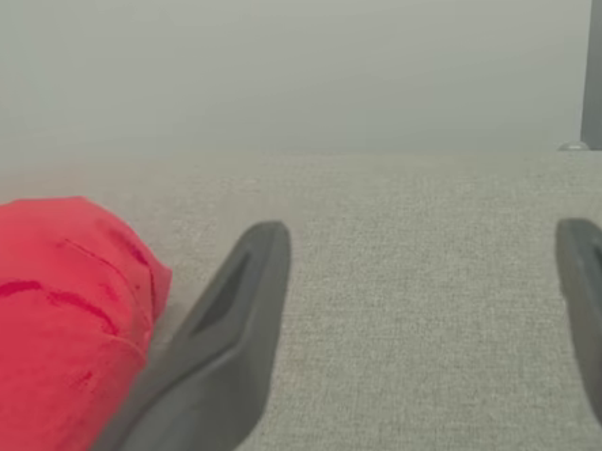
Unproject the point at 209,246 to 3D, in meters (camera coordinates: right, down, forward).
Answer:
(-0.045, 0.010, 0.362)

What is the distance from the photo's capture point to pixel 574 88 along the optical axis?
65.0 centimetres

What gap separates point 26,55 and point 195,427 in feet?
2.611

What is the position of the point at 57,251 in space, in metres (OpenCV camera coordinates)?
(-0.093, 0.009, 0.286)

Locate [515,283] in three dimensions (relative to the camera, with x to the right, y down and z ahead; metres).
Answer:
(0.094, 0.026, 0.291)

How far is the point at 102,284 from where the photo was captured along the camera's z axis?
27.4 cm

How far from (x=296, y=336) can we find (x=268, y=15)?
478mm

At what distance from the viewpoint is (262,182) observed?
425mm

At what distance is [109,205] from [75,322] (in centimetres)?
17.9

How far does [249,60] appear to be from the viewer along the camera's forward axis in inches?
28.46

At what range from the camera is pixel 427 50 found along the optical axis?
2.185ft

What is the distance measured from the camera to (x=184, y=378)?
8.0 centimetres

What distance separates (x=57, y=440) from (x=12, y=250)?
3.41 inches

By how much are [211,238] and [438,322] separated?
0.466ft

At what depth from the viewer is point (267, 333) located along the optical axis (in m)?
0.092

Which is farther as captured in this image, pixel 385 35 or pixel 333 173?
pixel 385 35

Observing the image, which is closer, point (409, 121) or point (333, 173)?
point (333, 173)

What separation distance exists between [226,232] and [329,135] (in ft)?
1.301

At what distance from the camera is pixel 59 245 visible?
0.288 meters

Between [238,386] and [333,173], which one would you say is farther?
[333,173]

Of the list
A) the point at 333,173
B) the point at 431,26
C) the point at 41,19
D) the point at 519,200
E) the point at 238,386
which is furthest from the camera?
the point at 41,19

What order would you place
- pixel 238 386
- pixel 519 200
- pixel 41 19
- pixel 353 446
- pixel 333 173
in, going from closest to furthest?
pixel 238 386 → pixel 353 446 → pixel 519 200 → pixel 333 173 → pixel 41 19

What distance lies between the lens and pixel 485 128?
69.9 cm
